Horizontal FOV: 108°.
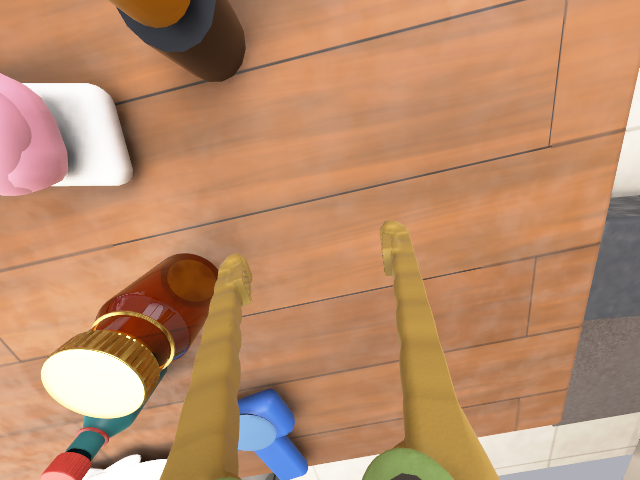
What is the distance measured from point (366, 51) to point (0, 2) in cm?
33.2

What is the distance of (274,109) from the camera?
0.244 m

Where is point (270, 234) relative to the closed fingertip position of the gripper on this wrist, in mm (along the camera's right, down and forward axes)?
(-57, -16, 118)

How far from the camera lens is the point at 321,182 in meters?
0.271

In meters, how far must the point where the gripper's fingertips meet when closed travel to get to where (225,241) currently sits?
0.166

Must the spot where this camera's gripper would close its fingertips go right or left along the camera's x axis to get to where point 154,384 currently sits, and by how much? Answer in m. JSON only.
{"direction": "left", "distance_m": 0.128}

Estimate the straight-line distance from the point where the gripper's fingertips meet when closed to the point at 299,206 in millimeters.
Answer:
119

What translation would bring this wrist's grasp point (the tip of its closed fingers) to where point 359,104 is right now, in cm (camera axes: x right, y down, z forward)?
(4.6, -15.1, 7.1)

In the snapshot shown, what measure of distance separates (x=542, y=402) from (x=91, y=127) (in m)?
0.753

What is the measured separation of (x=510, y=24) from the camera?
225mm

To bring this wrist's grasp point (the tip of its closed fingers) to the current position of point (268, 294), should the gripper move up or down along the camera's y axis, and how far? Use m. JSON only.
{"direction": "down", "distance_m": 0.066}

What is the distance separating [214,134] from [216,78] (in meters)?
0.051

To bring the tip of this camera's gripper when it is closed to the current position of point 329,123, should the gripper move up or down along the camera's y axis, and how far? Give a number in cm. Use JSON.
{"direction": "up", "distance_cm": 13.4}

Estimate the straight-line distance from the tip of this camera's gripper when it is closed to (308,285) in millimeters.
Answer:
155

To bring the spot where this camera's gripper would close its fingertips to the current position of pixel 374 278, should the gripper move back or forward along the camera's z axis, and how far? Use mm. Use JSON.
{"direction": "forward", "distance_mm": 145}

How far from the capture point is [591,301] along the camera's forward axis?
93.5cm

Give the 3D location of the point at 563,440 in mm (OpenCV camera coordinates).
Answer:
(1822, 1500, 1747)

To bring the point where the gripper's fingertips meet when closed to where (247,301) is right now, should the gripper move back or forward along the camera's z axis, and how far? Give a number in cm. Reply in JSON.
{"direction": "back", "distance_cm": 3.3}

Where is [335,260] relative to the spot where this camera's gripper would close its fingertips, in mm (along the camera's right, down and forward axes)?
(25, 18, 134)

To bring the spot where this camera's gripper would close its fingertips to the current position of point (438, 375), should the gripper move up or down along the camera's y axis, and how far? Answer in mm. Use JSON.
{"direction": "down", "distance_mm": 25}
